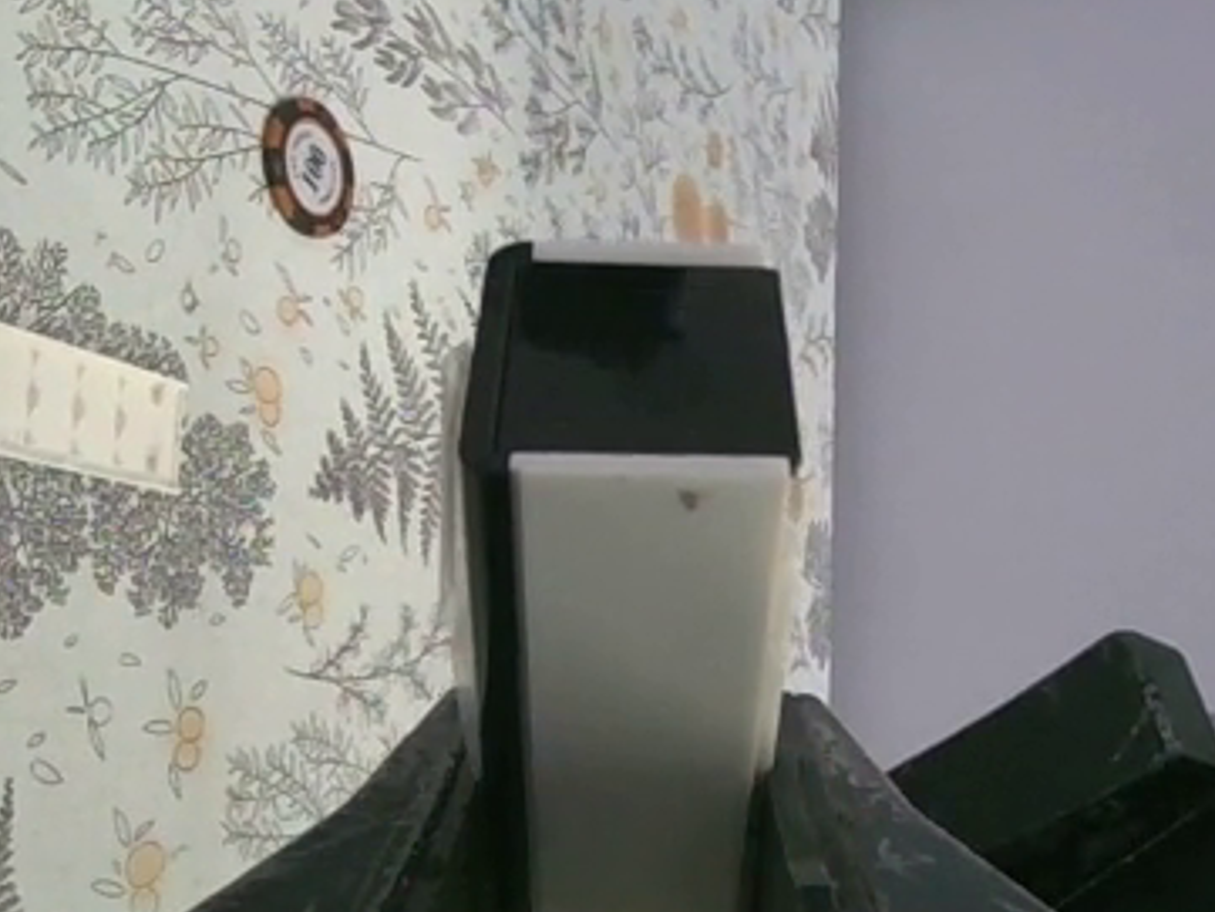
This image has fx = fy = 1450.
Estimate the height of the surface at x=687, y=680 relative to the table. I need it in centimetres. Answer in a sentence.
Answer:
Its height is 21.8 centimeters.
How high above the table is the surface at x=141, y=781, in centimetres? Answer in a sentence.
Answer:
Its height is 0.0 centimeters.
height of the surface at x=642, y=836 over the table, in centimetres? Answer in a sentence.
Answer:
It's 21.0 centimeters up.
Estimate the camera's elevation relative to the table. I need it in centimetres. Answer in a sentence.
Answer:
The camera is at 25.9 centimeters.
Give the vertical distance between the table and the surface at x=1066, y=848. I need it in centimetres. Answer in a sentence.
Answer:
It's 23.4 centimeters up.
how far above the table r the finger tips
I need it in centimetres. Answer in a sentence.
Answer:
I'd estimate 19.8 centimeters.
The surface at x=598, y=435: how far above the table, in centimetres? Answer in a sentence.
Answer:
It's 21.7 centimeters up.
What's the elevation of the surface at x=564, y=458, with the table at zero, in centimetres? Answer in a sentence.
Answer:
It's 21.5 centimeters up.
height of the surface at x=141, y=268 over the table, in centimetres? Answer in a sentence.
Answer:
Its height is 0.0 centimeters.
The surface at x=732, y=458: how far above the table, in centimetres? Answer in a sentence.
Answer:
Its height is 22.5 centimeters.
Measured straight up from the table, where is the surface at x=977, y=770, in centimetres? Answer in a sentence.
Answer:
Its height is 22.2 centimeters.
